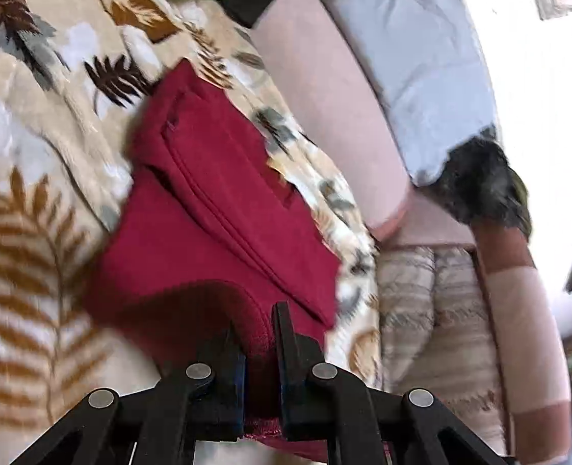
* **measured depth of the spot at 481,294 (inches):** 31.1
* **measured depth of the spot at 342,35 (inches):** 24.1
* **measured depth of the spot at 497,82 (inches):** 28.0
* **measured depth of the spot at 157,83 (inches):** 11.6
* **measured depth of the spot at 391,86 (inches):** 27.2
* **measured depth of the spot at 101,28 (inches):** 9.1
